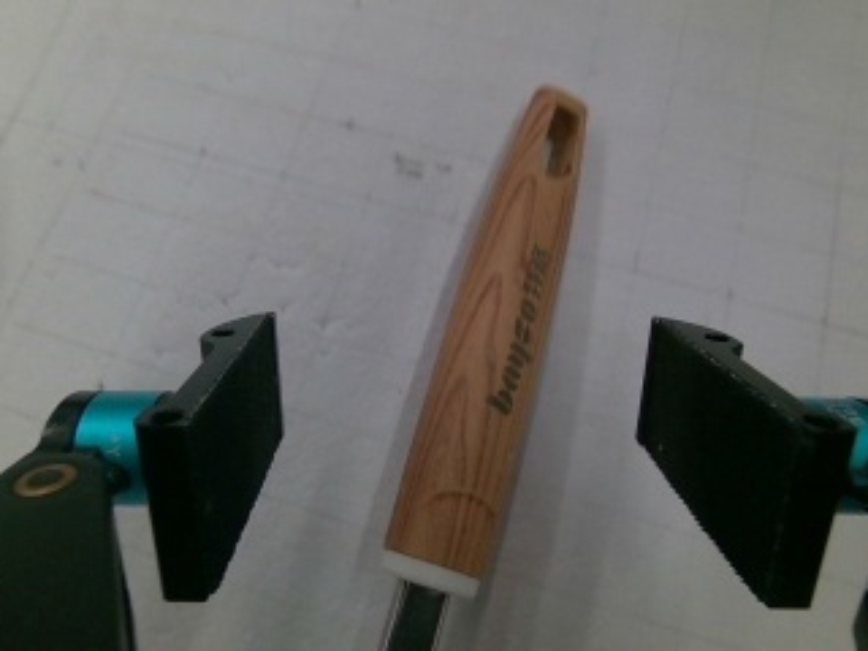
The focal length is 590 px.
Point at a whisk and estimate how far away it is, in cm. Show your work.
Position in the image: (500, 337)
Endpoints: (434, 358), (534, 386)
Apparent span = sqrt((534 - 434)^2 + (386 - 358)^2) = 104 px
Real span ≈ 2.2 cm
Distance from the camera = focal length * real span / apparent span = 590 * 2.2 / 104 = 12.5 cm
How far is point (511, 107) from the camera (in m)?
0.164
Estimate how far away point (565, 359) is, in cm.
14.4
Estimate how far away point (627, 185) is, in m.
0.157
